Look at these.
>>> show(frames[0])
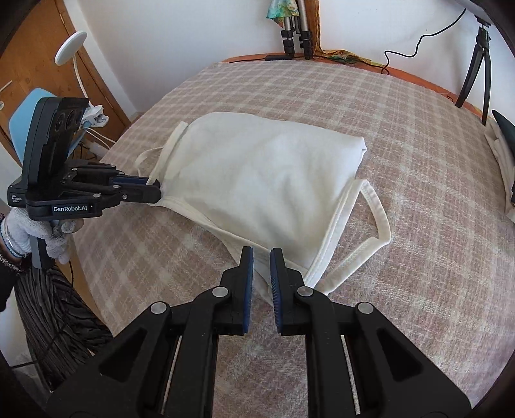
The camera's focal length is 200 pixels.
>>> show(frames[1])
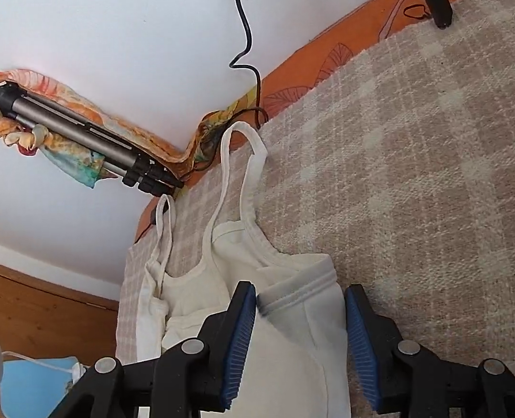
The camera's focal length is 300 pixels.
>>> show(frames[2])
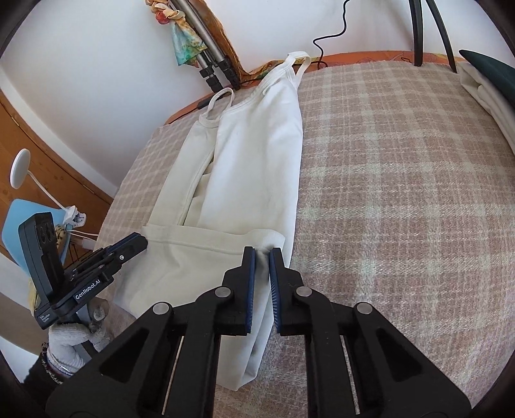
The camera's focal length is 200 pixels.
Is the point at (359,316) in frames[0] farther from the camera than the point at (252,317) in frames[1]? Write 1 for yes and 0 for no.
0
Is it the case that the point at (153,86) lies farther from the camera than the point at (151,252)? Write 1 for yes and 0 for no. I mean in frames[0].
1
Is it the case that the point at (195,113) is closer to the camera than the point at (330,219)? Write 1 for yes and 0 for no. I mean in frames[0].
0
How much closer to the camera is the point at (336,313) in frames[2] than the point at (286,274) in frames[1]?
77 millimetres
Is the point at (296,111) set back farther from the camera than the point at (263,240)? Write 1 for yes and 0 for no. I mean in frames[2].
1
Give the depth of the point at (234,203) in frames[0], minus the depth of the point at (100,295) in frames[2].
-88 millimetres
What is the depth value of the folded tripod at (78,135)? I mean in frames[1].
304 millimetres
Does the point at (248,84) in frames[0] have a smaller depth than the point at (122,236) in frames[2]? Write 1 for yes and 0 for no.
0
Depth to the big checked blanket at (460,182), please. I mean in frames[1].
91 millimetres
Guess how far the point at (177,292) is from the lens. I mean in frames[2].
146 millimetres
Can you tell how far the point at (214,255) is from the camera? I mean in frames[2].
147 millimetres
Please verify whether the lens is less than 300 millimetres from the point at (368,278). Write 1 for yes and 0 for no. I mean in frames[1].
1
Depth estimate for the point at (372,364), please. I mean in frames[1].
70 millimetres
